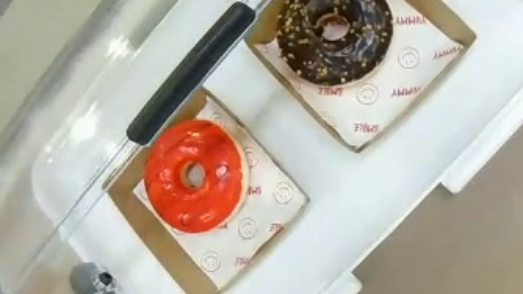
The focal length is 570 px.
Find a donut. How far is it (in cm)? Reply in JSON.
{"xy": [335, 24], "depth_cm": 43.5}
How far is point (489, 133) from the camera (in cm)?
42.7
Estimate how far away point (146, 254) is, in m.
0.462
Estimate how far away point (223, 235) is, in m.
0.455
